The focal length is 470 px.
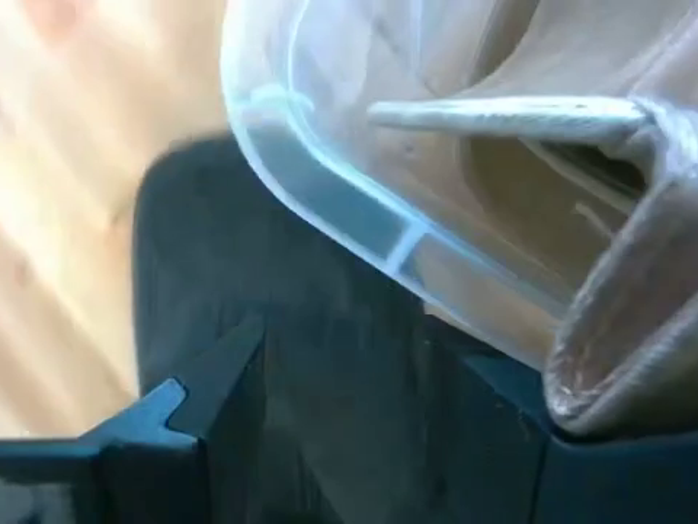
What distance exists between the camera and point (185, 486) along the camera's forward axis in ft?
0.165

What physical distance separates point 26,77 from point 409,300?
23.8 centimetres

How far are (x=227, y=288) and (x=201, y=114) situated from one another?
0.296 feet

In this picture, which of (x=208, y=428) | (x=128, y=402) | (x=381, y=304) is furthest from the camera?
(x=128, y=402)

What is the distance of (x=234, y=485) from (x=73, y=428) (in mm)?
248

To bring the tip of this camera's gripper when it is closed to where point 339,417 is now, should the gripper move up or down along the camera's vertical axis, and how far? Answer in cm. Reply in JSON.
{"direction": "down", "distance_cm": 5.8}

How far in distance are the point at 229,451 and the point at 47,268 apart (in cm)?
24.4

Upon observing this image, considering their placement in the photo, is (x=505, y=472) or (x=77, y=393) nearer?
(x=505, y=472)

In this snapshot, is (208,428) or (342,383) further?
(342,383)

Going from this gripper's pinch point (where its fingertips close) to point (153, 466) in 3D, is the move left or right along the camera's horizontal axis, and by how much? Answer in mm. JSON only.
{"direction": "left", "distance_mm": 19}

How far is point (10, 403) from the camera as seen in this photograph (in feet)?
0.882

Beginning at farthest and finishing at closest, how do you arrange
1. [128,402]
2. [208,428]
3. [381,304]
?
[128,402], [381,304], [208,428]

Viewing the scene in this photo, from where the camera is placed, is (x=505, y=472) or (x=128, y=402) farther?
(x=128, y=402)

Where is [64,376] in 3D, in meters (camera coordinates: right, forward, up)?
(-0.167, 0.263, -0.067)

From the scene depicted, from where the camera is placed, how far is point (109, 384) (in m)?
0.260

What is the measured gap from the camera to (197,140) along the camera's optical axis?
0.233 meters

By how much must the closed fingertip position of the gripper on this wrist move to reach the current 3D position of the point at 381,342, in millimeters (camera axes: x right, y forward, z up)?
(14, 117, -20)

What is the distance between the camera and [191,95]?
235 millimetres

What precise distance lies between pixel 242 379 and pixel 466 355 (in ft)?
0.129

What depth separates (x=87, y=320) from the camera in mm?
256

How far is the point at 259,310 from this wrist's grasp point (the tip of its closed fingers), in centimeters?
13.2

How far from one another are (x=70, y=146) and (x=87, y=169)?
0.054 ft

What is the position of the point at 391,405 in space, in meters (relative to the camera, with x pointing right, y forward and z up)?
(0.020, 0.230, -0.069)

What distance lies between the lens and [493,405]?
75mm

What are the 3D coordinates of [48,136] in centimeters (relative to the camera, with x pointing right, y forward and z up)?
(-16.6, 24.6, 7.0)

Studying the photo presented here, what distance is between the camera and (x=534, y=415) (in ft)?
0.217

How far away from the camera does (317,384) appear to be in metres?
0.234
